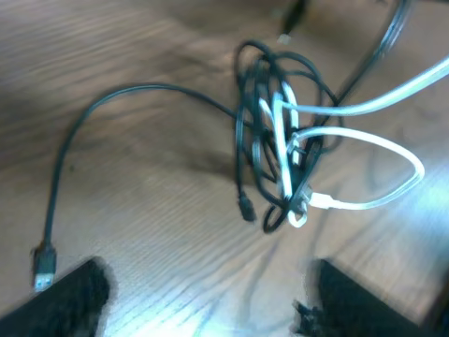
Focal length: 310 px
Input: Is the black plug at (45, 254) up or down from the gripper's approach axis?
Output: down
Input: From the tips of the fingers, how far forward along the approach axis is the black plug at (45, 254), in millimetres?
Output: about 116 mm
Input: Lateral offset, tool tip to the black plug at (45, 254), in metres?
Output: 0.132 m left
